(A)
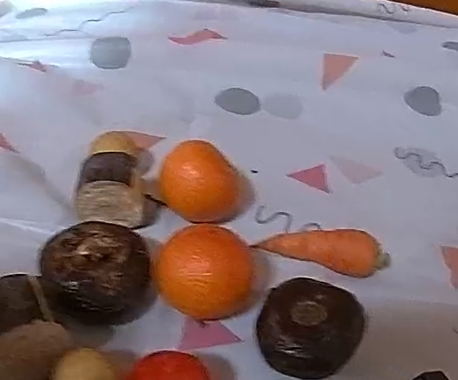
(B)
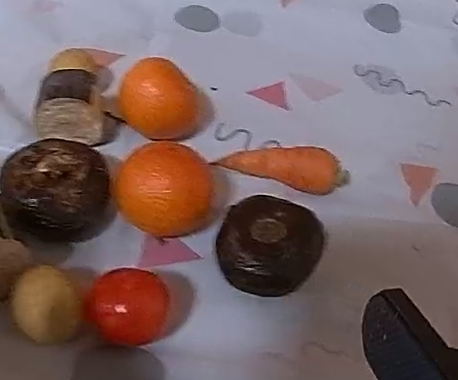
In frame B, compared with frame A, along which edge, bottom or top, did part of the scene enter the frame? bottom
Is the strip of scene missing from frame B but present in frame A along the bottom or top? top
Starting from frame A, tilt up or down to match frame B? down
